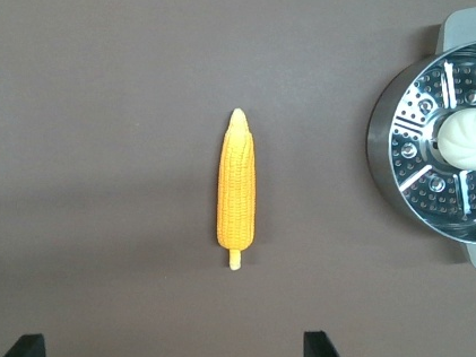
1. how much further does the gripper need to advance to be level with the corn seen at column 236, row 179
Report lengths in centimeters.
38.7 cm.
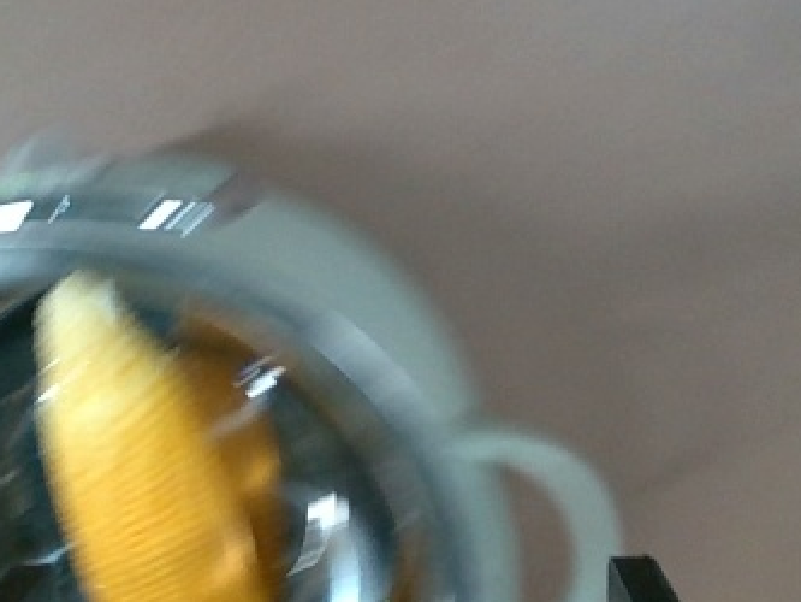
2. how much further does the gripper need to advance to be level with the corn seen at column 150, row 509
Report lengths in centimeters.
10.7 cm.
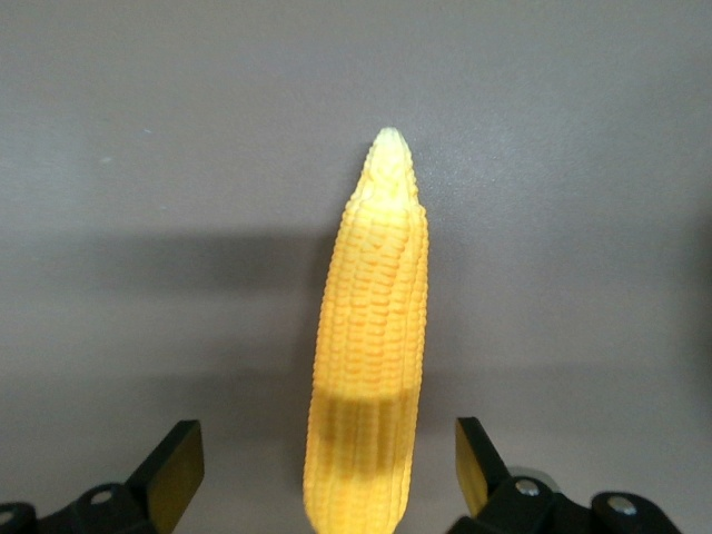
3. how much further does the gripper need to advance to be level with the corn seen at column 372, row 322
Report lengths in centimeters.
0.9 cm.
